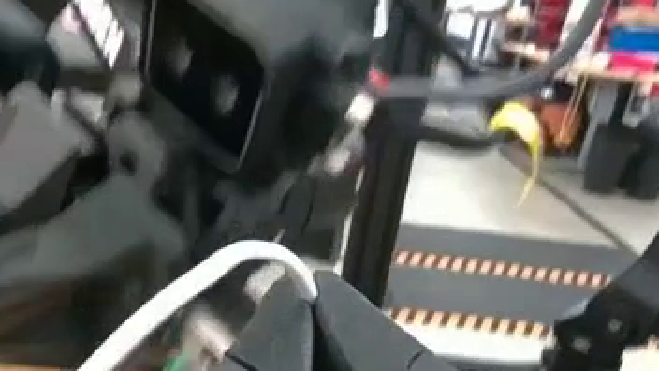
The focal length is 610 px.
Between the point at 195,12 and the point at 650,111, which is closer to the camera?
the point at 195,12

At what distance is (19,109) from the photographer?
16.5 centimetres

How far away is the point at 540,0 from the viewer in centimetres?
519.2

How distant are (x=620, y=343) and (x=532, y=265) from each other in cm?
226.3

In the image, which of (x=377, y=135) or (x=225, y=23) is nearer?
(x=225, y=23)

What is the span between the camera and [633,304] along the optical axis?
0.584 meters

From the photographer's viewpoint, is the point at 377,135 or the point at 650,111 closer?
the point at 377,135

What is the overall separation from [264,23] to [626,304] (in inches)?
21.17

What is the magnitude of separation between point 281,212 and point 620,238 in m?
3.447

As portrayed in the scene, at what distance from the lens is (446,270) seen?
101.15 inches

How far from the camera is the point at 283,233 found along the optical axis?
215 millimetres

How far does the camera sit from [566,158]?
462.3 cm

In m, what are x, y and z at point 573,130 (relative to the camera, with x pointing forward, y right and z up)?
(4.510, 1.675, 0.381)

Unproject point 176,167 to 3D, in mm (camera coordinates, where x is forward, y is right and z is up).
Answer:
(170, -44, 5)

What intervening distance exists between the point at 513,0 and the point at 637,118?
154.9 cm

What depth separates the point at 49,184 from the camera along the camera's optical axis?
156mm

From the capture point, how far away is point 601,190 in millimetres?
4148
